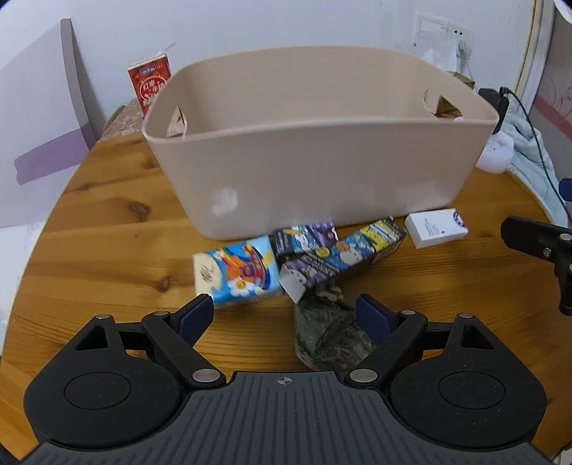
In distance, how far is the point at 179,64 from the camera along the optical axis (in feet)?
1.535

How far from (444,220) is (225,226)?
0.652 ft

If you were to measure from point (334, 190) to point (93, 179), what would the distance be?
1.169 ft

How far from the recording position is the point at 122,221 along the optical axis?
0.856ft

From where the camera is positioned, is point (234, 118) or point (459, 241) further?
point (234, 118)

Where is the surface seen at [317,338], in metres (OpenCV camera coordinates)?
(0.018, 0.061, 0.148)

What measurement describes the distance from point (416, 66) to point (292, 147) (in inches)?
9.88

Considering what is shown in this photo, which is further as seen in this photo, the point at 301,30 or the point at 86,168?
the point at 301,30

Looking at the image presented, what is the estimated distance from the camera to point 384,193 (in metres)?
0.197

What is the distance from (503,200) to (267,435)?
1.200ft

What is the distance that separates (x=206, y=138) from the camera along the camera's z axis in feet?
0.444

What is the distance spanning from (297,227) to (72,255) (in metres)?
0.259

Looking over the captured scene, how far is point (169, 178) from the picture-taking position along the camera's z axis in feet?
0.556

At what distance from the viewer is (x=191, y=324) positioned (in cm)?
10.9

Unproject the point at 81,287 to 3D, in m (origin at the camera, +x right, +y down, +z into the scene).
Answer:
(-0.210, 0.054, 0.211)

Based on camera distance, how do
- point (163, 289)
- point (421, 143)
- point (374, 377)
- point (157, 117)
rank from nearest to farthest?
point (374, 377) < point (421, 143) < point (157, 117) < point (163, 289)

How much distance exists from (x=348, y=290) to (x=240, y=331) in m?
0.089

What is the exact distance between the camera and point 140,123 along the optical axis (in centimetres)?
41.0

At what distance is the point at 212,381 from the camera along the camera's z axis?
0.194 ft

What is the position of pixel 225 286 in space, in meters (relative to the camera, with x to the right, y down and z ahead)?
(-0.043, 0.036, 0.185)

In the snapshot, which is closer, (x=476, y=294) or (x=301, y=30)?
(x=476, y=294)

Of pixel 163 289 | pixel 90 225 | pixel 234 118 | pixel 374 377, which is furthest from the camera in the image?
pixel 234 118

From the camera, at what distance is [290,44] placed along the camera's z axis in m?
0.456
